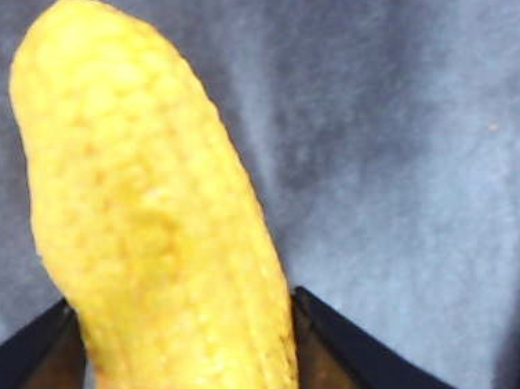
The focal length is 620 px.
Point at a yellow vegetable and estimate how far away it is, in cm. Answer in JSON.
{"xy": [153, 240], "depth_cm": 11.1}
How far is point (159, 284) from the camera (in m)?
0.113
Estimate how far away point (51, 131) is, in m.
0.113
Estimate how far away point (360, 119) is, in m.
0.148
